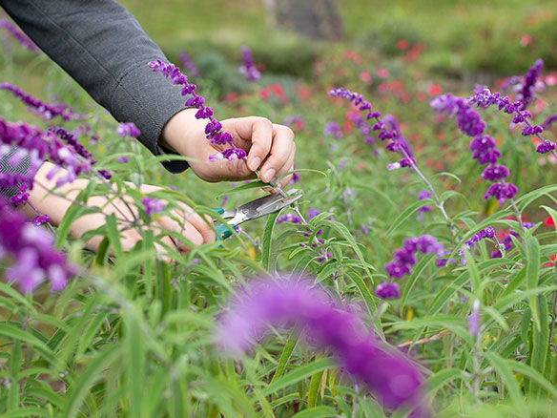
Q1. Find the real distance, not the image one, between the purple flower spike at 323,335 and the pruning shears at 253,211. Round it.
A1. I'd say 0.30 m.

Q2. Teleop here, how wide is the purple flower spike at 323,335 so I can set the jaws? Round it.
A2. 0.03 m

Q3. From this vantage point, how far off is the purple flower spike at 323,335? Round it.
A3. Roughly 0.52 m.

